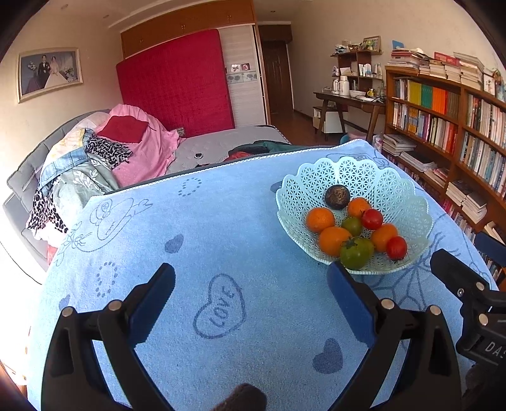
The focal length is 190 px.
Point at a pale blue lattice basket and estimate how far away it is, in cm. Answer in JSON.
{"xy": [391, 193], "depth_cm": 25.1}
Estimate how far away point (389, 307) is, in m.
0.061
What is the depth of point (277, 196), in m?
0.247
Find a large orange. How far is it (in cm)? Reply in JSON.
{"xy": [318, 218], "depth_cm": 23.5}
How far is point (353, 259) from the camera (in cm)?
17.5
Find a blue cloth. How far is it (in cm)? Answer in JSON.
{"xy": [252, 311], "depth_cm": 18.8}
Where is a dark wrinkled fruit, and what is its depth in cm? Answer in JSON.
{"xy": [338, 194], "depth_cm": 27.3}
